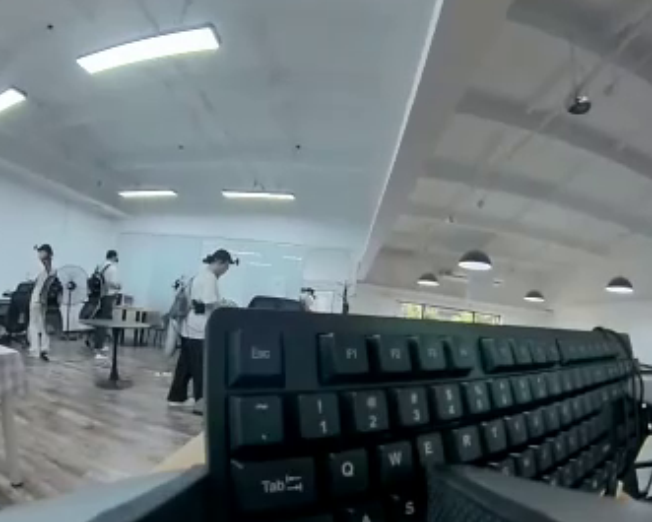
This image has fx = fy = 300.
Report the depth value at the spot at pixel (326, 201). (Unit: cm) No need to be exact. About 588cm.
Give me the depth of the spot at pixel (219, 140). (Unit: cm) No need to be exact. Roughly 460cm.
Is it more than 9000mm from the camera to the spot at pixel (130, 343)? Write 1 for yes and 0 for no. 0
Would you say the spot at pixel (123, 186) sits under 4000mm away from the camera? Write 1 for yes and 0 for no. 0
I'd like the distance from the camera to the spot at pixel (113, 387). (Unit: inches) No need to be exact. Somewhere near 103in.
